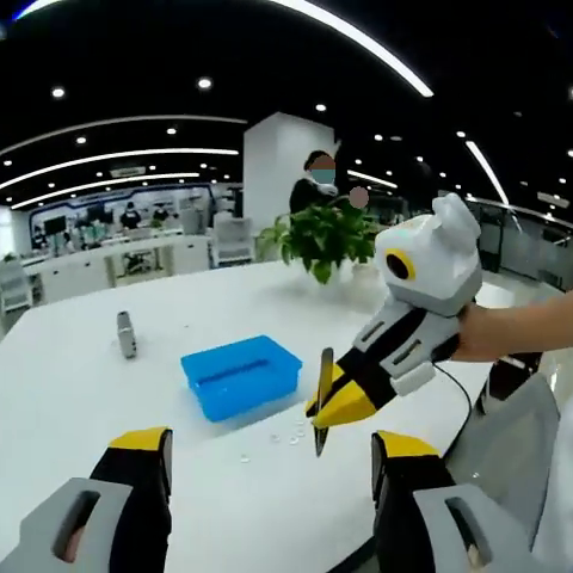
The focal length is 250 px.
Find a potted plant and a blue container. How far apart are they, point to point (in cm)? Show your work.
Potted plant: pixel (325, 235), depth ≈ 68.1 cm
Blue container: pixel (242, 375), depth ≈ 43.7 cm
Difference in the image plane ≈ 38.3 cm
Depth difference = 68.1 − 43.7 = 24.4 cm
Total distance = √(difference in the image plane² + depth difference²) = √(38.3² + 24.4²) = 45.4 cm
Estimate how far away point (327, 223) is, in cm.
70.7
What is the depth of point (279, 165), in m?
2.894
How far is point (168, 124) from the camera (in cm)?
295.1
